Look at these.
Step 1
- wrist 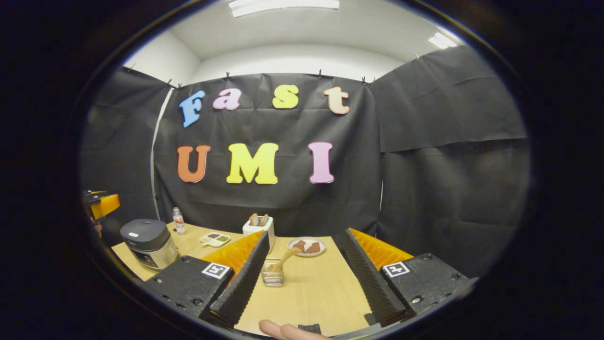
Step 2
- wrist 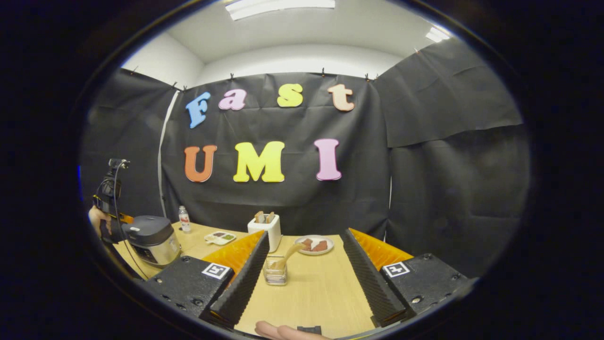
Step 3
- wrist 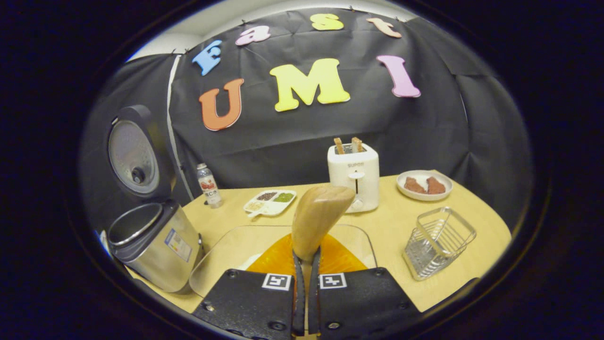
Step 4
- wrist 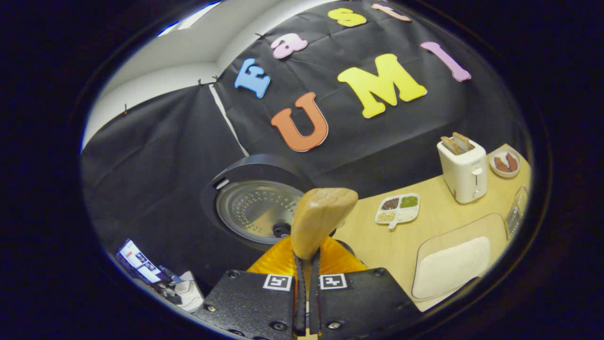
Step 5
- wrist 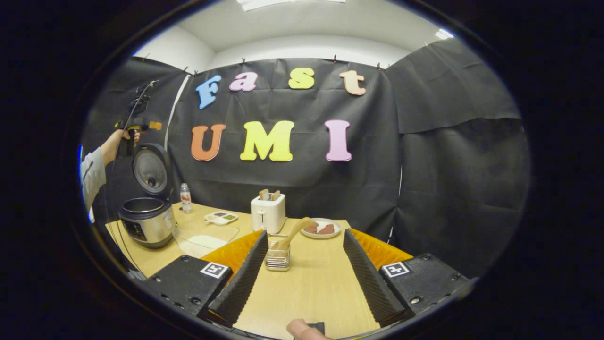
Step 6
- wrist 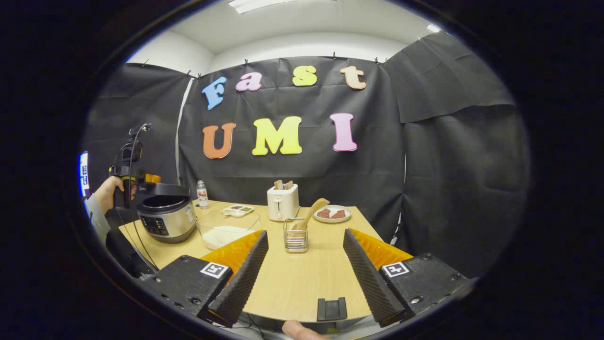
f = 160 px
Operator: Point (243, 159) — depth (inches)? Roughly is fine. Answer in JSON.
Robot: {"result_in": 41}
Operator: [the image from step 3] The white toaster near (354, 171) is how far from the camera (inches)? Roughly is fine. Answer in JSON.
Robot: {"result_in": 14}
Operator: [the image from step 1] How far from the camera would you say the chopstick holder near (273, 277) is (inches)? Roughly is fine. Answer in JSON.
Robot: {"result_in": 16}
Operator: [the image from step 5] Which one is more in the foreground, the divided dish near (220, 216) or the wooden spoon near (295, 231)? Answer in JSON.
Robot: {"result": "wooden spoon"}
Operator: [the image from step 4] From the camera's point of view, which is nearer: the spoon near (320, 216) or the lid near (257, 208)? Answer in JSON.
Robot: {"result": "spoon"}
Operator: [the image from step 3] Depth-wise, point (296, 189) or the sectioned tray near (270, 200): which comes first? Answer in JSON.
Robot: {"result": "sectioned tray near (270, 200)"}
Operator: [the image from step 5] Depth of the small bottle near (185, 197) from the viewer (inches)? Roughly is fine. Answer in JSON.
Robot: {"result_in": 27}
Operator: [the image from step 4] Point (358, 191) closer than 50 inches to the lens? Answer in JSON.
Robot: {"result": true}
